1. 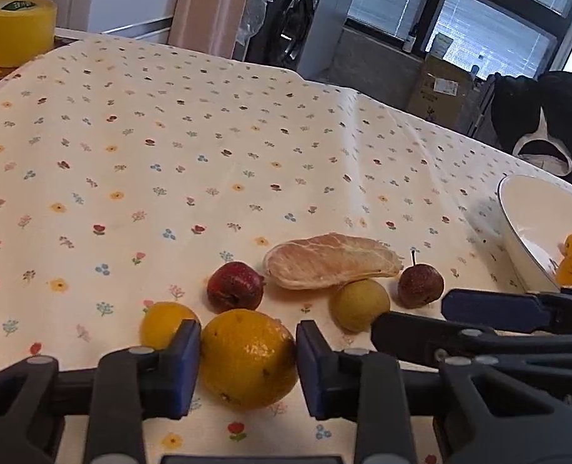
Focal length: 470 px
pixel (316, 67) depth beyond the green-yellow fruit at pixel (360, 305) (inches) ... 90.1
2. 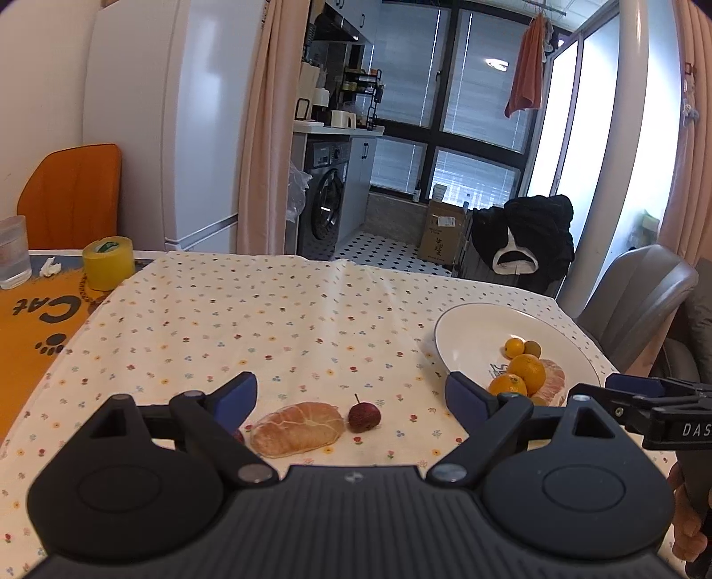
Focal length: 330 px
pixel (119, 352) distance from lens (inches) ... 10.1
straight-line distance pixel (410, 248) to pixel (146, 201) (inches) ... 86.6
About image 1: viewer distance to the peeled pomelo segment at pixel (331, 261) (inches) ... 8.9
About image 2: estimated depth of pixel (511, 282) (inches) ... 47.1
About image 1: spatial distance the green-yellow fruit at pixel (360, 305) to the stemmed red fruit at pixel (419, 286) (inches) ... 1.9
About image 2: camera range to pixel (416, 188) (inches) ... 106.5
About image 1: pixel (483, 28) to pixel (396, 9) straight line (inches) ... 21.5
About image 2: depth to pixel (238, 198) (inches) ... 43.8
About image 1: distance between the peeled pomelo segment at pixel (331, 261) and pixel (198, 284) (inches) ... 2.6
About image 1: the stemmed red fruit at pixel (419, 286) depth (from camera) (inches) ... 9.8
